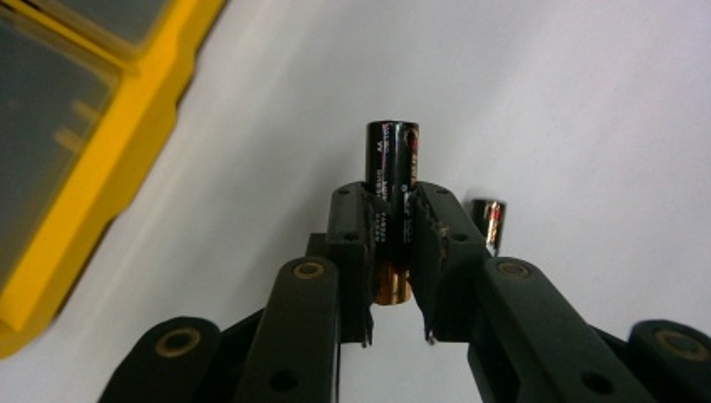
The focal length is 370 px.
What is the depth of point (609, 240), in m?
0.153
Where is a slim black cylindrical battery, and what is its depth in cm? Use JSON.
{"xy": [393, 136], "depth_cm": 8.5}
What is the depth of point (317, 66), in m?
0.171
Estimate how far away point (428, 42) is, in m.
0.165
